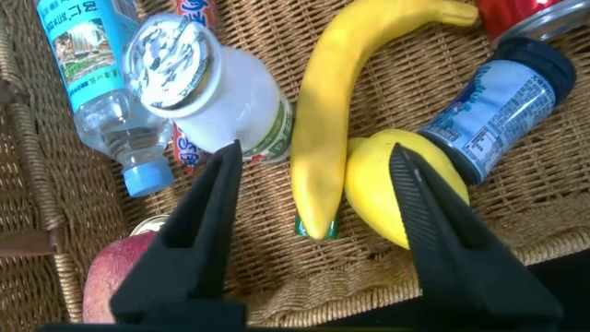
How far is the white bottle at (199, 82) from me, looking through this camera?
About 10.6cm from the camera.
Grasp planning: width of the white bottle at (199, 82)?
Maybe 4.3cm.
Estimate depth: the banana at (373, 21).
19.2cm or so.
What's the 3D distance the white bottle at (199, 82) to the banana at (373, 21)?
They're about 13.8cm apart.
